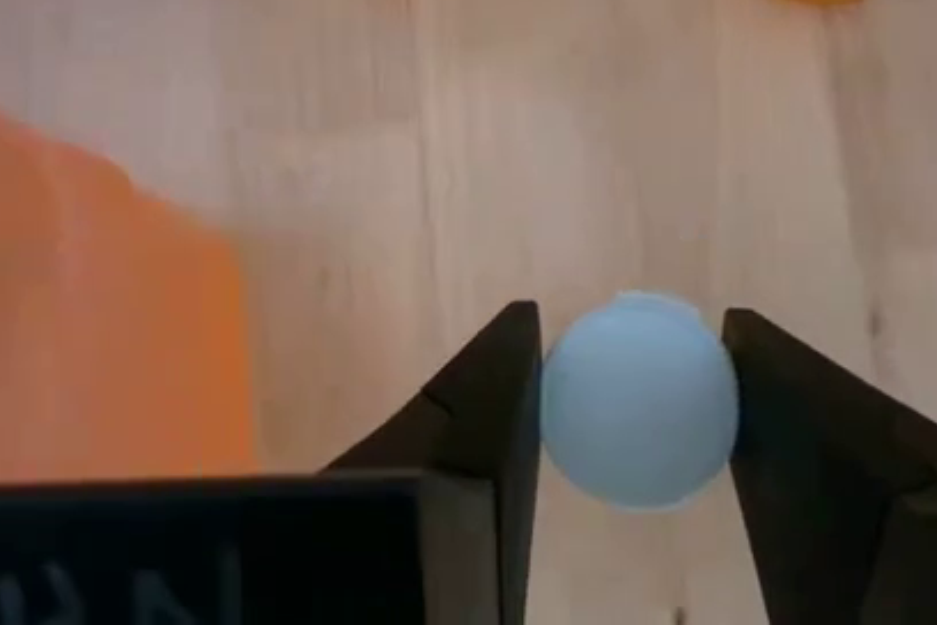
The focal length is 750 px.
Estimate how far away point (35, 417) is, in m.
0.16
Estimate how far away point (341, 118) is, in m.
0.17
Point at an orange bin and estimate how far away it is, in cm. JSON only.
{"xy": [42, 350], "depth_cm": 16.6}
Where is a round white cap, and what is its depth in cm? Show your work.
Pixel: (639, 394)
Endpoints: (543, 400), (736, 400)
Span in the image = 736 - 543 = 193 px
Real span ≈ 2.4 cm
Distance from the camera = focal length * real span / span in the image = 750 * 2.4 / 193 = 9.3 cm
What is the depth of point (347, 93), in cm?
17.6
